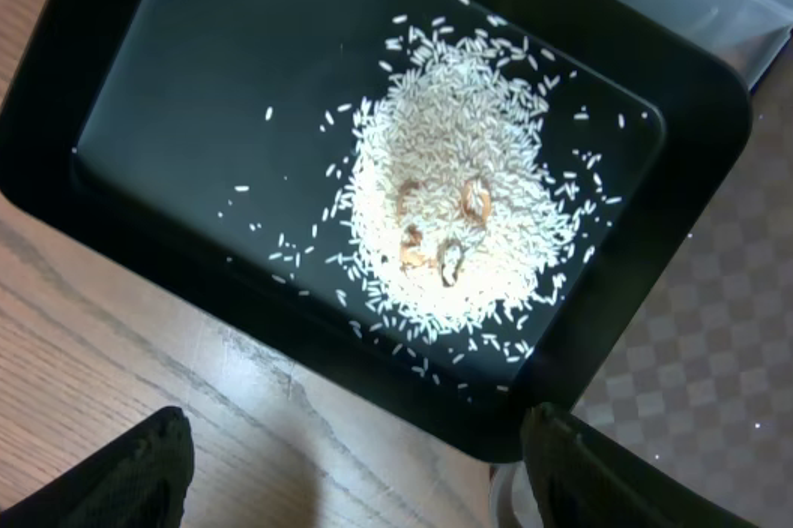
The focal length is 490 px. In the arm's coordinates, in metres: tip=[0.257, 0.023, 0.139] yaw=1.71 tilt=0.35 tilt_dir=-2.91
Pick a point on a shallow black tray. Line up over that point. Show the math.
Shallow black tray: pixel (137, 212)
Where the gripper would land: (361, 293)
Gap right in the image ≈ -0.114 m
Gap up in the image ≈ 0.038 m
Image right, in the arm's axes = (cos(yaw), sin(yaw)) = (cos(1.71), sin(1.71)) = (-0.139, 0.990)
Image up, in the arm's axes = (-sin(yaw), cos(yaw)) = (-0.990, -0.139)
Move = gap right × image right + gap up × image up = -0.114 × (-0.139, 0.990) + 0.038 × (-0.990, -0.139) = (-0.022, -0.118) m
New position = tip + move = (0.257, 0.023) + (-0.022, -0.118) = (0.235, -0.095) m
Distance to move = √((-0.022)² + (-0.118)²) = 0.120 m
Lined up to begin with (within 0.02 m)? 0.120 ≥ 0.02, so no
